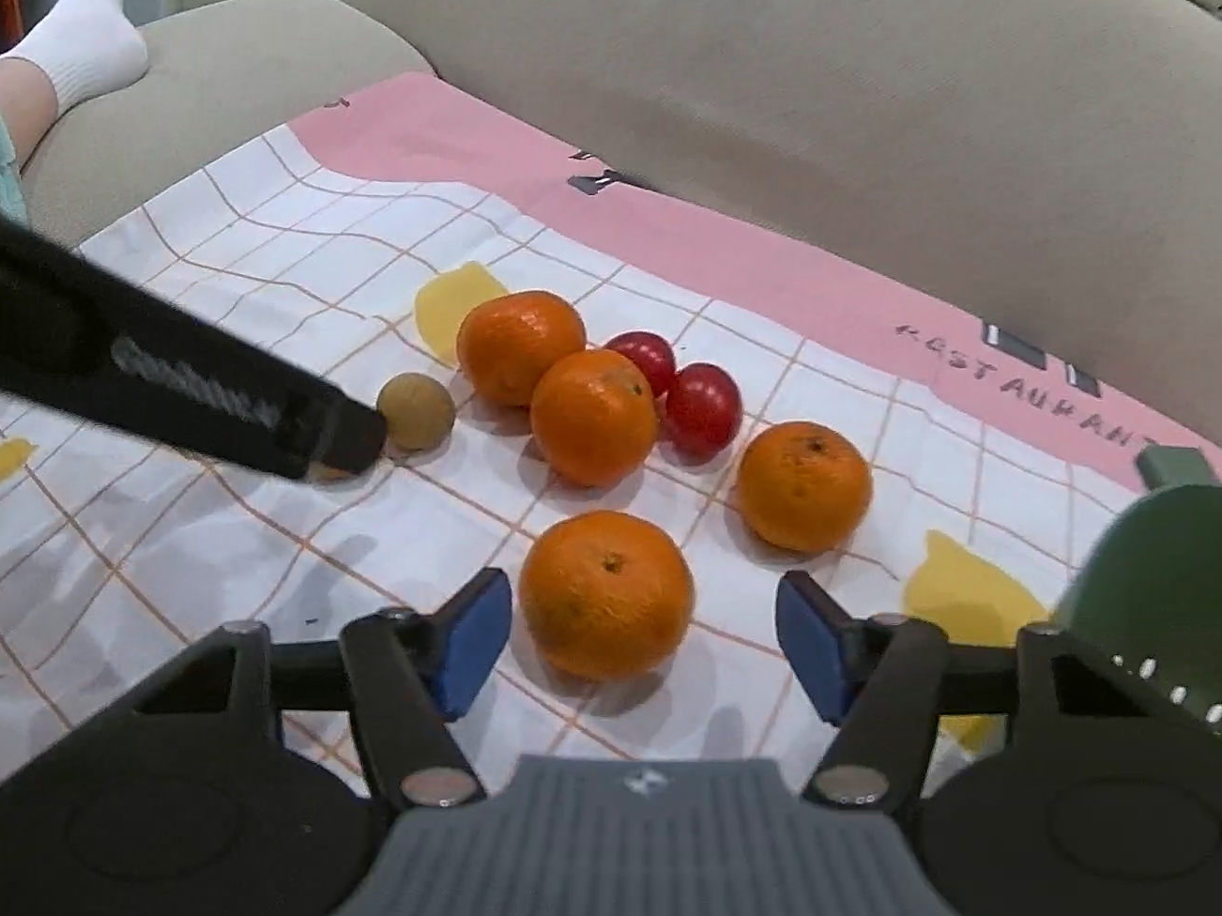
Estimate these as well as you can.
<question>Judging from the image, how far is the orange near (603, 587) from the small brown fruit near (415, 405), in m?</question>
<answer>Close to 0.101m.</answer>
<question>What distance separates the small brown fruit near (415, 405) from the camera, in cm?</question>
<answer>Maybe 23.1cm.</answer>
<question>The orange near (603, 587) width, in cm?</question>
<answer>My estimate is 4.5cm.</answer>
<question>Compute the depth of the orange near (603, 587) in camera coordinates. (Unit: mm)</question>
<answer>Roughly 173mm from the viewpoint.</answer>
